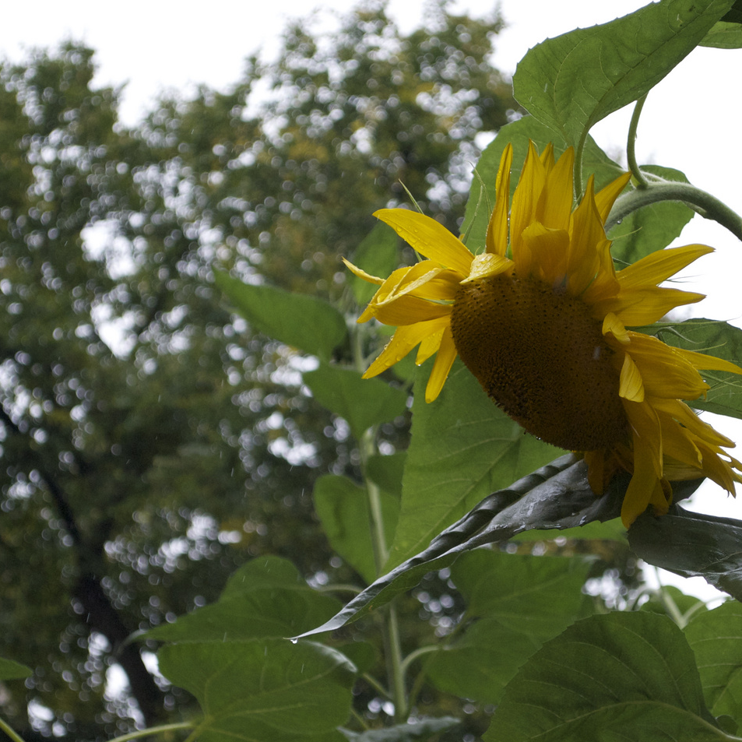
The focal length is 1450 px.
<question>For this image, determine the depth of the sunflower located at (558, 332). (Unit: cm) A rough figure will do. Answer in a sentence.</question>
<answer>Along the camera's viewing axis, the sunflower located at (558, 332) is 81 cm out.</answer>
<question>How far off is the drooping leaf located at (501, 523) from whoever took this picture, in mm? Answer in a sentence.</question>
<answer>From where the picture was taken, the drooping leaf located at (501, 523) is about 811 mm away.</answer>
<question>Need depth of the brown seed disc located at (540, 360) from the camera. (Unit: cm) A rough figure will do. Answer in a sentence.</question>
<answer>In this image, the depth of the brown seed disc located at (540, 360) is roughly 81 cm.</answer>
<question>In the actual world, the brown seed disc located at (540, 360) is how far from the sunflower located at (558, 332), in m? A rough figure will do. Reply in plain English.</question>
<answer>Straight-line distance, the brown seed disc located at (540, 360) to the sunflower located at (558, 332): 0.02 m.</answer>
